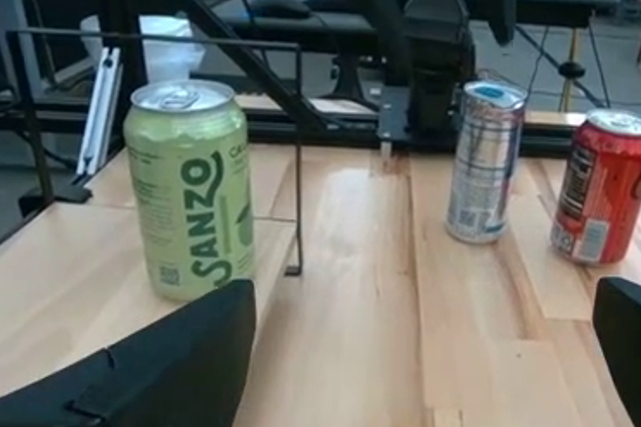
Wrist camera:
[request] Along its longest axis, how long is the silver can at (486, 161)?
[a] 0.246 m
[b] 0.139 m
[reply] [b]
